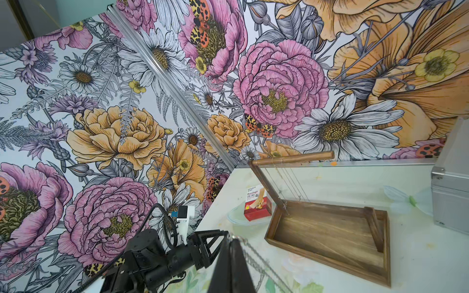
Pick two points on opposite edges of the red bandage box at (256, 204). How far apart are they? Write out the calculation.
Actual size ≈ 12.5 cm
Edges: (251, 187), (260, 217)
Size in the image = √((260 − 251)² + (217 − 187)²) = 31 px
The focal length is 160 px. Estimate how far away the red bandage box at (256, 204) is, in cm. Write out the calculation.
Distance from the camera = focal length × actual size / size in the image = 160 × 12.5 / 31 = 64.5 cm
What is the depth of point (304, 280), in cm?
43.4
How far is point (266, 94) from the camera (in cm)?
62.4
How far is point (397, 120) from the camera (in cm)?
45.5
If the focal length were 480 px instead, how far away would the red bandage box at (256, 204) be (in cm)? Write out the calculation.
Distance from the camera = focal length × actual size / size in the image = 480 × 12.5 / 31 = 193.5 cm
